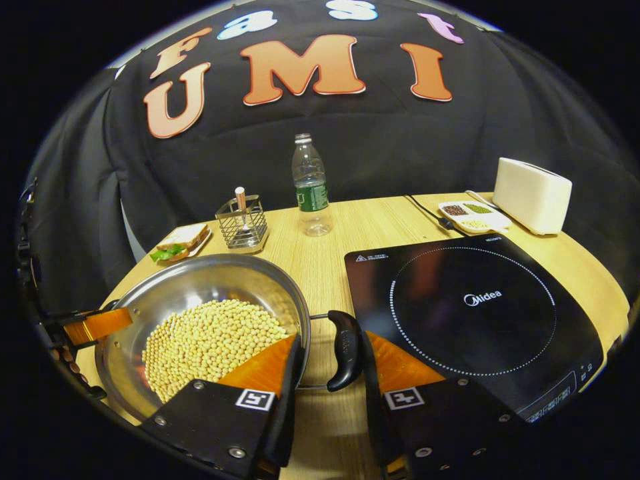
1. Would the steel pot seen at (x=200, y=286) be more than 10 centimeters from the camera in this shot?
yep
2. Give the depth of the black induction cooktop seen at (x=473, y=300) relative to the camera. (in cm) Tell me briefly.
Roughly 15.8 centimeters from the viewpoint.
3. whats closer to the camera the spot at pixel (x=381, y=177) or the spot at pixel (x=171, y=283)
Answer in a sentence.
Pretty sure it's the spot at pixel (x=171, y=283).
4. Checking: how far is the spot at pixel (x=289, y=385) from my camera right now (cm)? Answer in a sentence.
It's 7.8 centimeters away.
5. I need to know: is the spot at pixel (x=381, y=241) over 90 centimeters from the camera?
nope
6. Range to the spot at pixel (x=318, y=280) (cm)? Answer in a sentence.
The depth is 29.9 centimeters.
